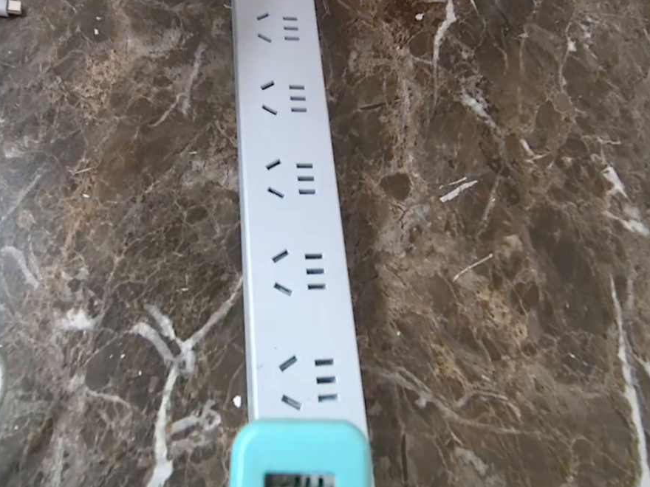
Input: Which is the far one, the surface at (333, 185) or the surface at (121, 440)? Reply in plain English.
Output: The surface at (333, 185) is the more distant one.
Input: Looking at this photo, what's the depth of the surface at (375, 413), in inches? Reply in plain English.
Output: Around 8.7 in.
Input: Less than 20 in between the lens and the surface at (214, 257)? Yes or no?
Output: Yes
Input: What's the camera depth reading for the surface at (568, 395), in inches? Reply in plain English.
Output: I'd say 9.6 in.
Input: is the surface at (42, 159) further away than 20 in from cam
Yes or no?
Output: No
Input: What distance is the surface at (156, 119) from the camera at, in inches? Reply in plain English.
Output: Around 10.1 in.
